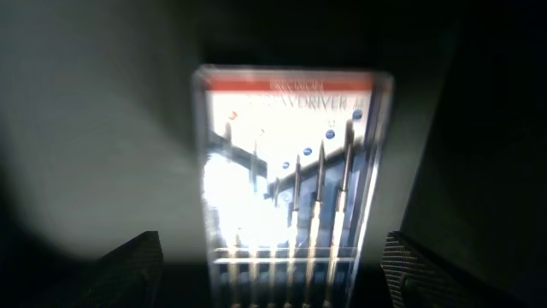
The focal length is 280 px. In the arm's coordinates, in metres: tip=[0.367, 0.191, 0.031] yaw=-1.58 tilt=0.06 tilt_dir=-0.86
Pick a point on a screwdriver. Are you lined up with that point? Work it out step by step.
Screwdriver: pixel (348, 145)
Going straight down, the gripper lands at: (267, 194)
Error right in the picture ~ 0.036 m
Error up in the picture ~ 0.025 m
Picture right, in the arm's axes = (cos(yaw), sin(yaw)) = (cos(-1.58), sin(-1.58)) = (-0.009, -1.000)
Picture up, in the arm's axes = (-sin(yaw), cos(yaw)) = (1.000, -0.009)
Move = error right * picture right + error up * picture up = 0.036 * (-0.009, -1.000) + 0.025 * (1.000, -0.009) = (0.025, -0.036) m
New position = tip + move = (0.367, 0.191) + (0.025, -0.036) = (0.392, 0.155) m
Distance to move = sqrt(0.025**2 + (-0.036)**2) = 0.044 m
Lined up (within 0.02 m)? 0.044 >= 0.02, so no
